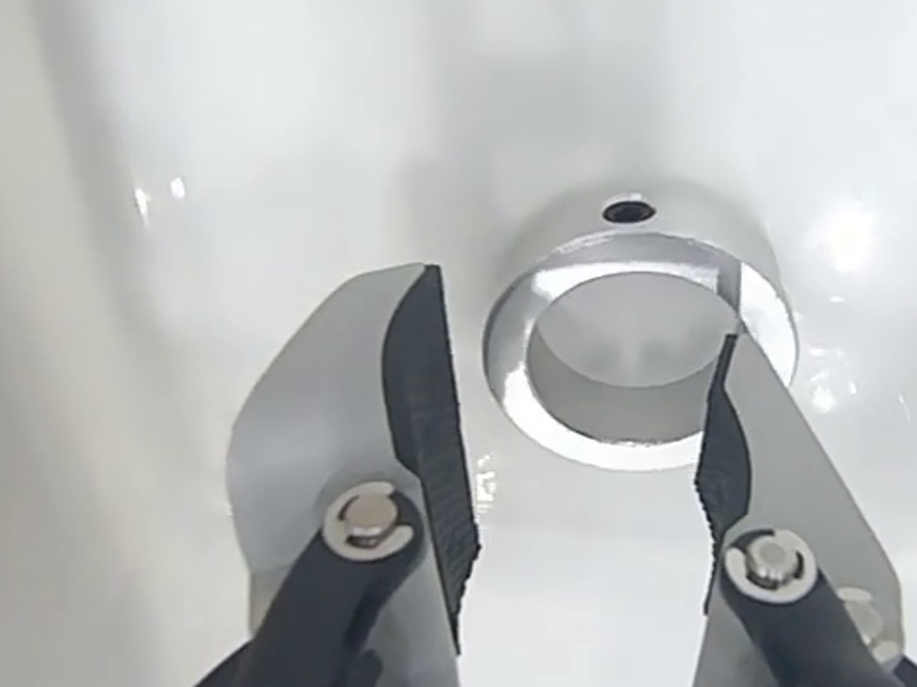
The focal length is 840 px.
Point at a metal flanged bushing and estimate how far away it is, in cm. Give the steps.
Position in the image: (621, 305)
Edges: (484, 348), (788, 307)
Size in the image = √((788 − 484)² + (348 − 307)²) = 307 px
Real size ≈ 5.1 cm
Distance = focal length × real size ÷ size in the image = 840 × 5.1 ÷ 307 = 14.0 cm
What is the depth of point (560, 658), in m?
0.22
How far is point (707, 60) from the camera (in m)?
0.12
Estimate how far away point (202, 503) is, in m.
0.18
